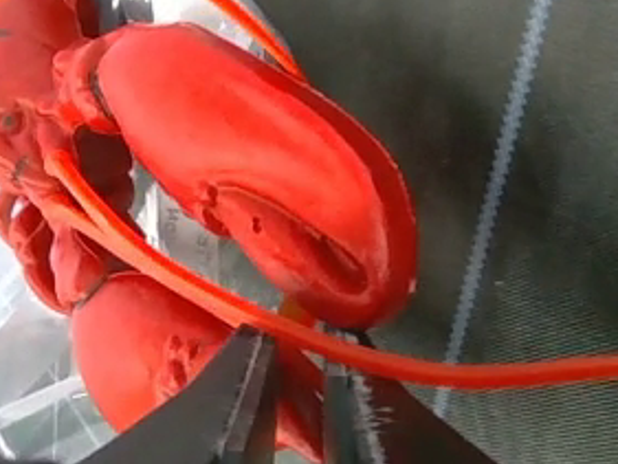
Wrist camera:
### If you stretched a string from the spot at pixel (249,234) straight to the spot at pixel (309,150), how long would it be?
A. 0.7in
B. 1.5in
A

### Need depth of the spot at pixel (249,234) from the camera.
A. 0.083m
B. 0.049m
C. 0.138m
C

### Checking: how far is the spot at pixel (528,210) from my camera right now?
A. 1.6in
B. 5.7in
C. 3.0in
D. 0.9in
B

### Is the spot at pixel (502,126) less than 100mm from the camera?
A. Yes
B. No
B

